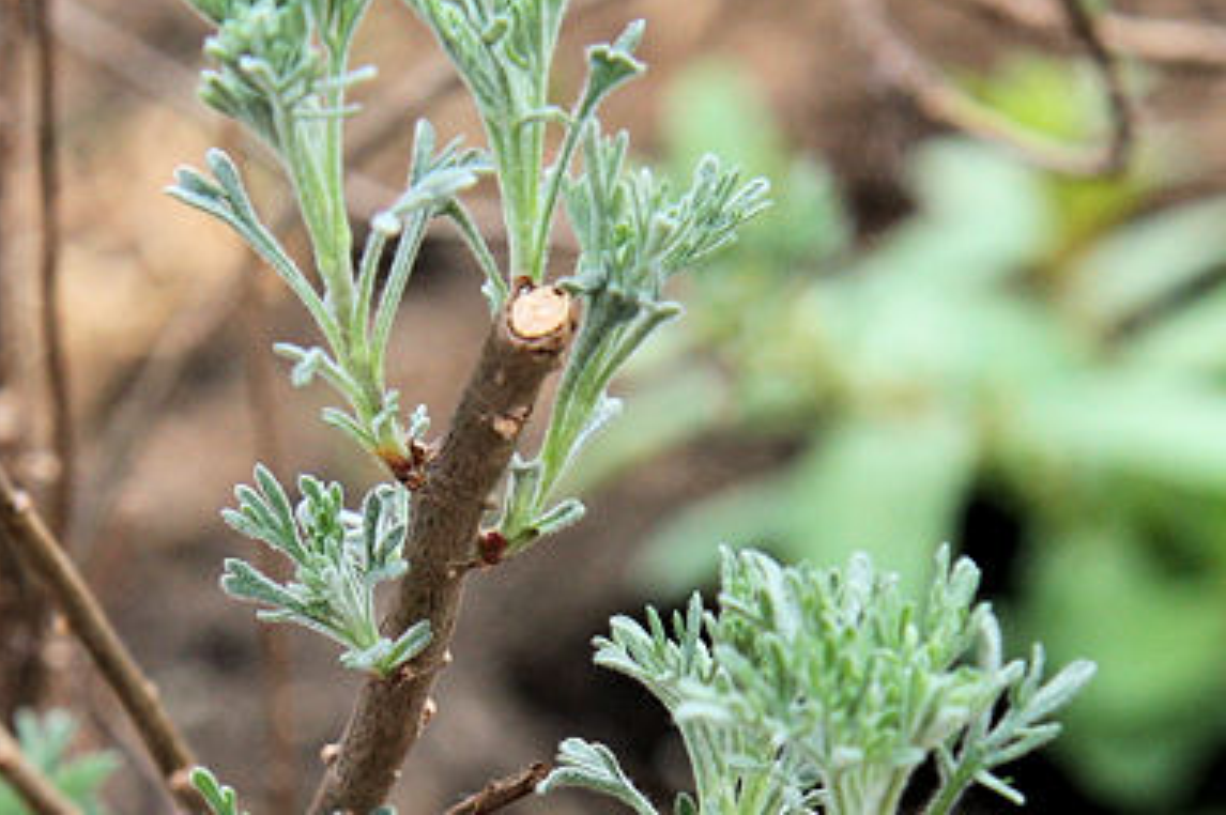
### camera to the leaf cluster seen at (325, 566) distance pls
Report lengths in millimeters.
Its depth is about 261 millimeters.

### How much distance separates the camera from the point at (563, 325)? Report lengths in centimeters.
Depth: 25.3 centimeters.

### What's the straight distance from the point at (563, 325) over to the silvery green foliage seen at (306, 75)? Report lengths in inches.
approx 1.2 inches

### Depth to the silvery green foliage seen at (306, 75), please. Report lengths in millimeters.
Depth: 253 millimeters.

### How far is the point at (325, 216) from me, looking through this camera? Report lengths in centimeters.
It's roughly 25.8 centimeters from the lens.

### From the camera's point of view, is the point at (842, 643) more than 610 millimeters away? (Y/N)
N.

